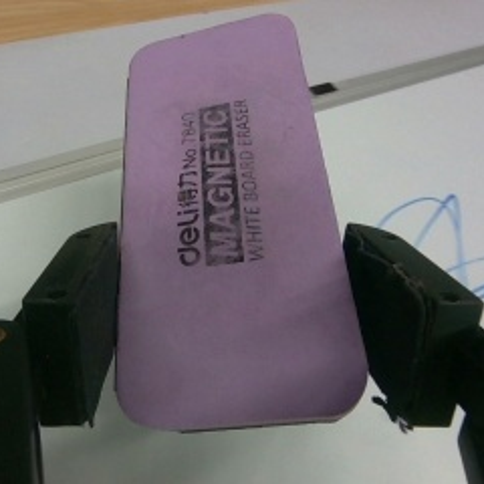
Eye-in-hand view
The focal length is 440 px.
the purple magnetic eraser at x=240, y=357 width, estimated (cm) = 4.9
